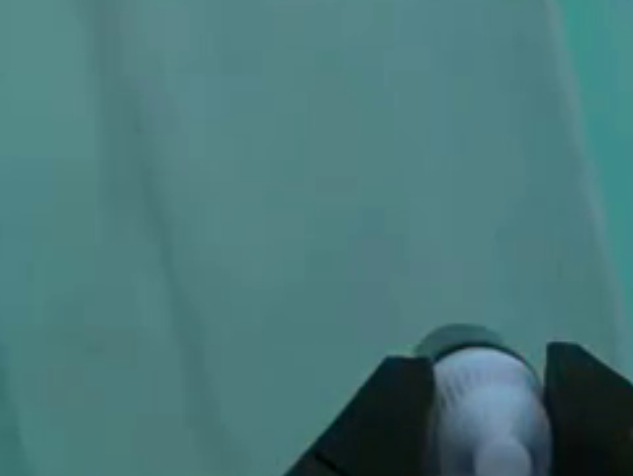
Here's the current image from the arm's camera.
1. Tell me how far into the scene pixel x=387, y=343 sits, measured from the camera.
Around 199 millimeters
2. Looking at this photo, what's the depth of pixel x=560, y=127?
Around 195 millimeters
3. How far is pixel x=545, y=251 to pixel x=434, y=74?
Around 49 millimeters
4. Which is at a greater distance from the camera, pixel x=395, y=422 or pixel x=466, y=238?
Pixel x=466, y=238
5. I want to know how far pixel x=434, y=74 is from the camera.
Around 198 millimeters
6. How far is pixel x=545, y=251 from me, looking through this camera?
Around 195 millimeters
